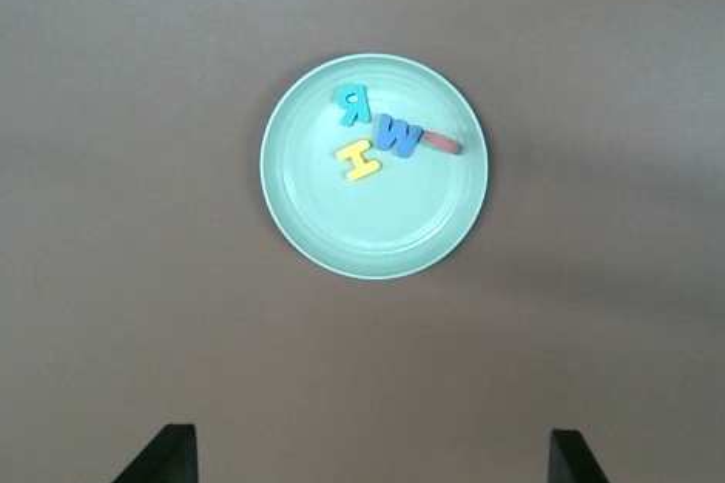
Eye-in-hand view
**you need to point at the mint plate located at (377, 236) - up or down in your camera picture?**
up

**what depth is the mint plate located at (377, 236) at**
about 55.8 cm

